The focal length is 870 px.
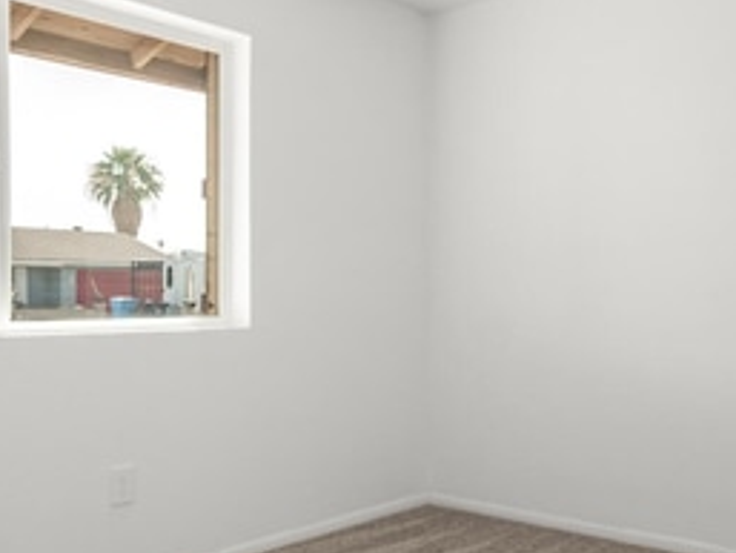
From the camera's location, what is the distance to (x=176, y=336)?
338 centimetres

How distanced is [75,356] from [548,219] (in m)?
2.05

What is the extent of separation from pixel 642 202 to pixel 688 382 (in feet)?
2.54

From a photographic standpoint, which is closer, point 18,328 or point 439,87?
point 18,328

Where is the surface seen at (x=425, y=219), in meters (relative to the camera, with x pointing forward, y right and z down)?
(4.38, 0.31, -0.29)

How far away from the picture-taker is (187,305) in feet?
11.9

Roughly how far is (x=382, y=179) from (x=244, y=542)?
5.72 feet

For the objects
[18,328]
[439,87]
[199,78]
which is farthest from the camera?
[439,87]

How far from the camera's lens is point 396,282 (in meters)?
4.23

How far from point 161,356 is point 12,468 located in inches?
25.1

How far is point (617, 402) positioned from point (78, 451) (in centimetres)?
212

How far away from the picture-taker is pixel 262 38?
3675 mm

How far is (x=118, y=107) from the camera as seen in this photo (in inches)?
135

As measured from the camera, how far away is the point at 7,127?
3.06m

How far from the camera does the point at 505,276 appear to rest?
4052 millimetres

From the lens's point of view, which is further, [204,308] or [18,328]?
[204,308]

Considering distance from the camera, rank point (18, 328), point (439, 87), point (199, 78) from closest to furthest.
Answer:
point (18, 328) < point (199, 78) < point (439, 87)

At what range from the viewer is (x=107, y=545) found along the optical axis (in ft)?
10.3

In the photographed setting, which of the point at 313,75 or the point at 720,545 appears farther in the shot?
the point at 313,75

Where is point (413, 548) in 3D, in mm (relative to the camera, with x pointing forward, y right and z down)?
(3573, 202, 1125)

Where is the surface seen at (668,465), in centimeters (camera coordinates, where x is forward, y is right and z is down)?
(345, 125, 78)

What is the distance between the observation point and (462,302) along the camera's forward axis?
13.9 ft

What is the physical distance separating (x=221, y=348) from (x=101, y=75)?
112 cm
